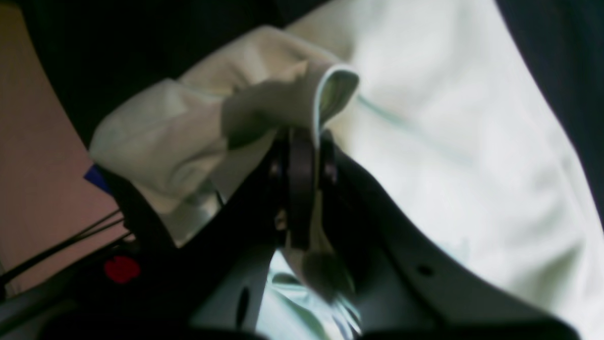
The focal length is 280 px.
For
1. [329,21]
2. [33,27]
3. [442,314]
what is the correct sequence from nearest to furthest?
[442,314] → [329,21] → [33,27]

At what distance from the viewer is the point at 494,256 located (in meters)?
0.14

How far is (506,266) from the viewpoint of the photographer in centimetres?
13.7

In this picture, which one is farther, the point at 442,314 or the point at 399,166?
the point at 399,166

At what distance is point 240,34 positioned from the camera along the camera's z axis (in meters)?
0.16

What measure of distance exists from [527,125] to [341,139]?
90 millimetres

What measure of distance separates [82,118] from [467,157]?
0.767 feet

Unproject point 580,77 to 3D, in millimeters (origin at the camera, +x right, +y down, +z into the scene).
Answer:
(134, -45, 129)

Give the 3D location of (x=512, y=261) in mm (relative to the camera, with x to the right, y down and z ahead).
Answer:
(106, 46, 136)

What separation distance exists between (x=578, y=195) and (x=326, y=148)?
13.8 centimetres

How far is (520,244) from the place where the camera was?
13.4 cm

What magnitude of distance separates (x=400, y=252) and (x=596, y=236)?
151 millimetres

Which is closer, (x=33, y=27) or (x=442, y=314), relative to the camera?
(x=442, y=314)

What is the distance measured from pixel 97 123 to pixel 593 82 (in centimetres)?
28.1

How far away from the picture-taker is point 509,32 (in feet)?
0.43

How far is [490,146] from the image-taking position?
0.418 feet

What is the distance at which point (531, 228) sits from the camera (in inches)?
5.21

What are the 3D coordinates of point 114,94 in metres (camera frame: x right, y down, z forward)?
(-0.119, -0.048, 0.180)

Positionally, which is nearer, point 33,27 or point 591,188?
point 591,188

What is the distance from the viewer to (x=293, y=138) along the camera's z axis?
0.338 ft

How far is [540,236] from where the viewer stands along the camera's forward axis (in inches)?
5.21

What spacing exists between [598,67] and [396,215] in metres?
0.14

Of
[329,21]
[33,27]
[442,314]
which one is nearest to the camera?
[442,314]
